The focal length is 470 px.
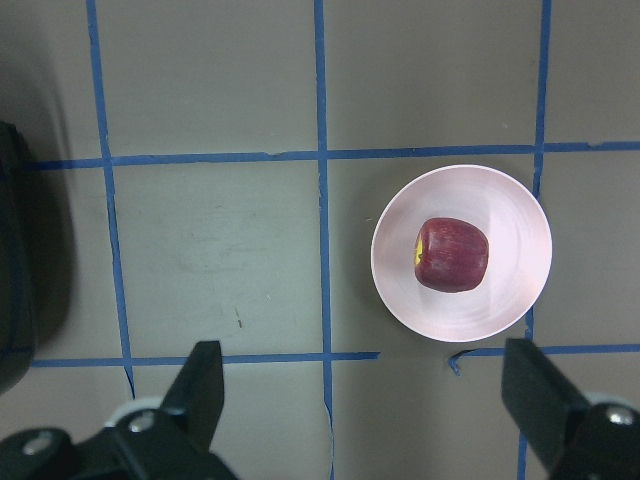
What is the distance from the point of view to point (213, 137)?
505 millimetres

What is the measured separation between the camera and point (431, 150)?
509 millimetres

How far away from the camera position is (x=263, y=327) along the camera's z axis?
543mm

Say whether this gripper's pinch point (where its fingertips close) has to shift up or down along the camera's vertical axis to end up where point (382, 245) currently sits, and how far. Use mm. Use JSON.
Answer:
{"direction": "up", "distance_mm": 30}

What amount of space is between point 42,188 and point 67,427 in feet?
0.950

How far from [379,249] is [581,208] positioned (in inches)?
9.12

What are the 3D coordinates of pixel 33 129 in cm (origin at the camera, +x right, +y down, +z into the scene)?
(-31.7, -11.7, 50.2)

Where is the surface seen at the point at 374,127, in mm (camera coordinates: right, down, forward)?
(50, -119, 504)

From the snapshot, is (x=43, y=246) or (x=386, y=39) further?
(x=43, y=246)

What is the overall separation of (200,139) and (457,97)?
279 millimetres

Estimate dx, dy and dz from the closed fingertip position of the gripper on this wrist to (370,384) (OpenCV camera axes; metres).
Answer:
(0.039, 0.136, 0.397)

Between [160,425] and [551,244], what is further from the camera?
[551,244]

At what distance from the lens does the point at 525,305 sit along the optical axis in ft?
1.683

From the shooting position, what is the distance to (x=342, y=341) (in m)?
0.547

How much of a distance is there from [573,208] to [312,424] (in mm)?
393

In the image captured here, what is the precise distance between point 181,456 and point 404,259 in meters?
0.451

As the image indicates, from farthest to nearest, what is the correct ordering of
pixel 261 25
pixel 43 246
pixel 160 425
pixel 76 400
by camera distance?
pixel 76 400, pixel 43 246, pixel 261 25, pixel 160 425

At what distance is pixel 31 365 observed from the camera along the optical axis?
21.69 inches

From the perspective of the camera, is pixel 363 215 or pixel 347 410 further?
pixel 347 410

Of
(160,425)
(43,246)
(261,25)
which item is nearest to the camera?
(160,425)

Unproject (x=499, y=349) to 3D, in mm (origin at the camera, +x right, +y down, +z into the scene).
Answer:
(201, 131, 549)

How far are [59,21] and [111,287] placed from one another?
11.33 inches

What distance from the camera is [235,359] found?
1.804ft

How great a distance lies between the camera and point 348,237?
525 mm

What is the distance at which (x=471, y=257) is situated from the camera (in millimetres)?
448

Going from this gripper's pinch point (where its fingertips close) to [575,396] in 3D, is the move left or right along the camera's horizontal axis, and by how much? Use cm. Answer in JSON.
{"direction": "right", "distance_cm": 4.7}

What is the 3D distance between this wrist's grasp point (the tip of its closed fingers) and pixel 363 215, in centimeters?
36.8
